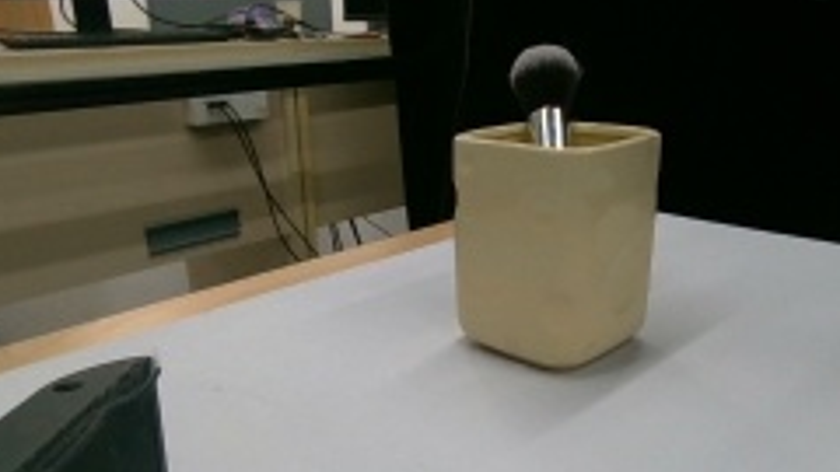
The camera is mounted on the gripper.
(1) To drop the cup out of the shot soonest, which way should the camera pan, left or right? Answer in JSON.
Solution: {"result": "left"}
(2) Gust hitting the cup on its outward-facing side: would it move right or left in the photo? Answer in JSON.
Solution: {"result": "left"}
